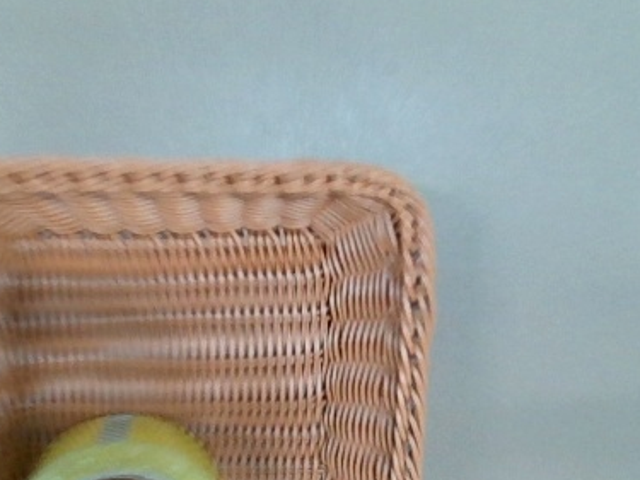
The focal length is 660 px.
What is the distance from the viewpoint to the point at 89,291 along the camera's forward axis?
0.325m

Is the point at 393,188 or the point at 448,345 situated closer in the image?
the point at 393,188

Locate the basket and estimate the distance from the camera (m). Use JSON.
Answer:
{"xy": [413, 386], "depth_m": 0.308}

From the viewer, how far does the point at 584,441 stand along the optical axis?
380 mm

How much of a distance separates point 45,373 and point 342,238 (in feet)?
0.541

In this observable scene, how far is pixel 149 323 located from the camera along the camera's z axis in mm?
331

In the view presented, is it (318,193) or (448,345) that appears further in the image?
(448,345)

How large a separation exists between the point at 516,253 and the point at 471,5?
131mm

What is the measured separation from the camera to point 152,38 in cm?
32.6

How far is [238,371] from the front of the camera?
0.340 m

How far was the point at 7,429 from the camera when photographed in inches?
12.48

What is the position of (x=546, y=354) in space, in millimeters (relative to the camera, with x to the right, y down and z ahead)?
(127, 64, 373)

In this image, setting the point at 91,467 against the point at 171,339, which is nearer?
the point at 91,467

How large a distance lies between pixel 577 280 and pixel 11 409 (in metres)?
0.310

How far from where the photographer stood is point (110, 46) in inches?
12.71

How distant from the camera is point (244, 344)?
340 mm

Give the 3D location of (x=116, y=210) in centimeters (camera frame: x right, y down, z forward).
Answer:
(-9.4, -1.3, 30.3)

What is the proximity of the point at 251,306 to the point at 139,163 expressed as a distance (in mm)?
101
